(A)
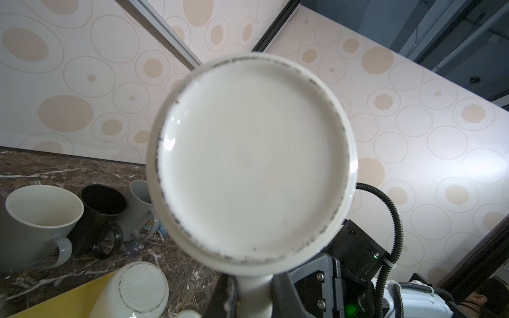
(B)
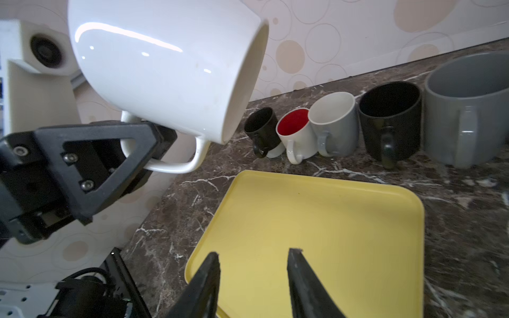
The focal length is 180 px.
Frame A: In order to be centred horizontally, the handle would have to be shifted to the right.
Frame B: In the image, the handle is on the right.
